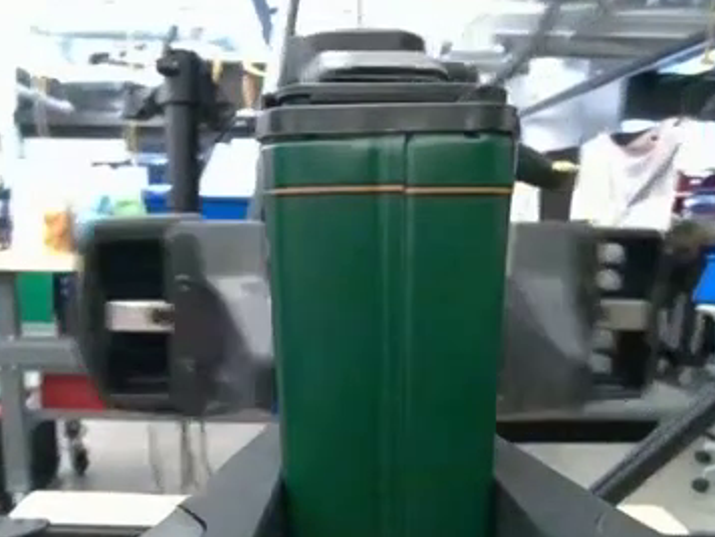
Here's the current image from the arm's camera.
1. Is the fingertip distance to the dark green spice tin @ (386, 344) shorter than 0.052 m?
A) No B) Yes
B
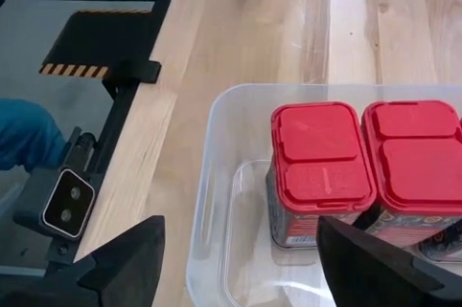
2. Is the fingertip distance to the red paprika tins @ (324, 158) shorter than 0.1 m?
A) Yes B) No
A
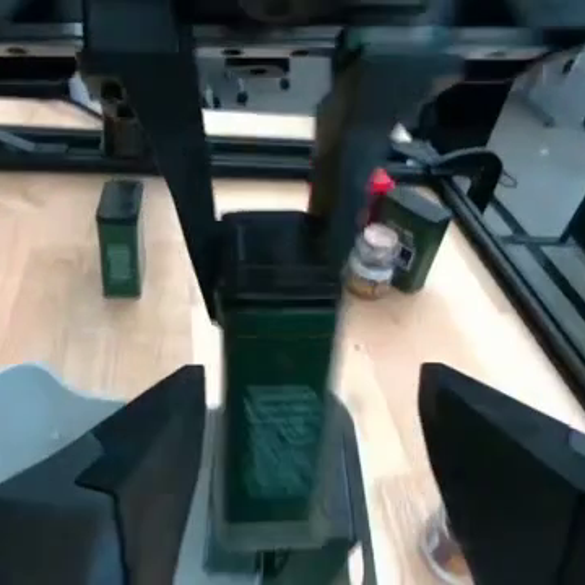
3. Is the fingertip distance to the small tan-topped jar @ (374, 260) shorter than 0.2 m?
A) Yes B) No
B
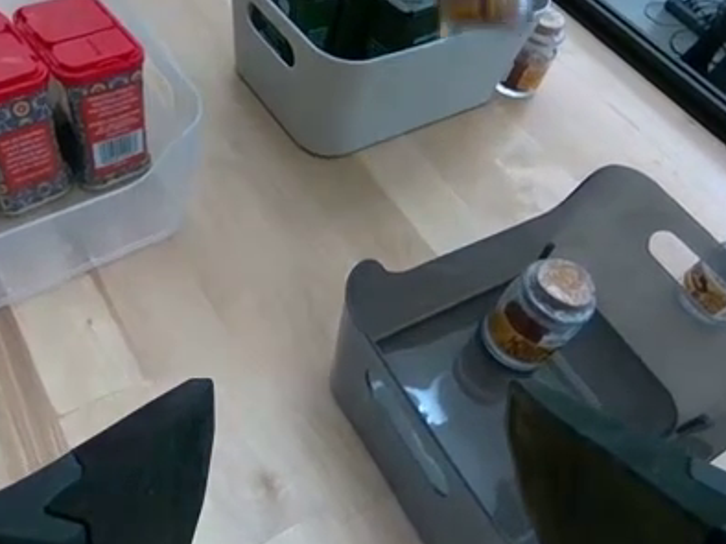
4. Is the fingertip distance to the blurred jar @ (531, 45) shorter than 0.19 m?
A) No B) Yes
A
